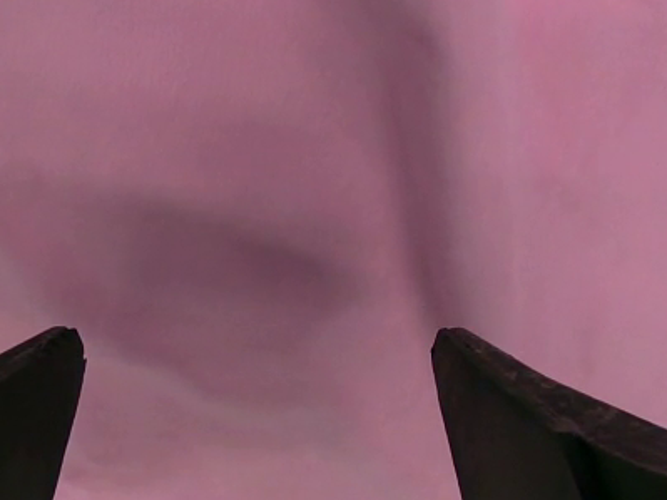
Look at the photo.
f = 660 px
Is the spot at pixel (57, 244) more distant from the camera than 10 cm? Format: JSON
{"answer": true}
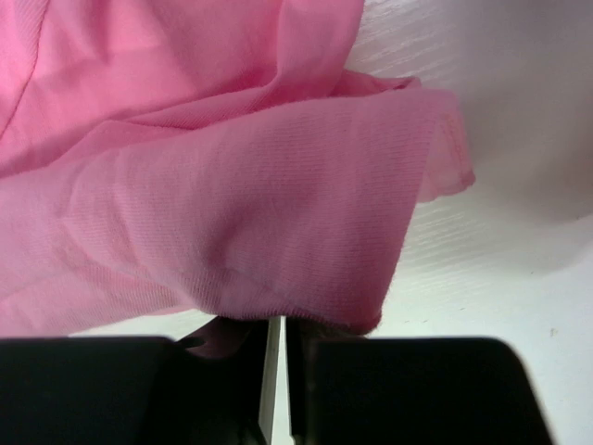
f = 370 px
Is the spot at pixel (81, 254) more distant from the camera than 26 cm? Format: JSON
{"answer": false}
